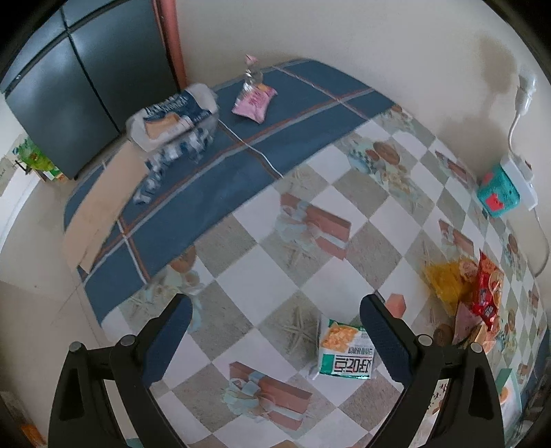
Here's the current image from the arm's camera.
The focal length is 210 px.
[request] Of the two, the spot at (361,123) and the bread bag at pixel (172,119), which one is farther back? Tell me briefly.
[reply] I think the spot at (361,123).
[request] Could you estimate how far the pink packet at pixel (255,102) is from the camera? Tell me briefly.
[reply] 287 mm from the camera.
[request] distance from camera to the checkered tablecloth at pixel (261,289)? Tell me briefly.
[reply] I'd say 217 mm.
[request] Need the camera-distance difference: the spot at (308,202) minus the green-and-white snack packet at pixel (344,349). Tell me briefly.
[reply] 84 mm farther.
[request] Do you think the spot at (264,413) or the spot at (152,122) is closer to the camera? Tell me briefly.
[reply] The spot at (264,413).
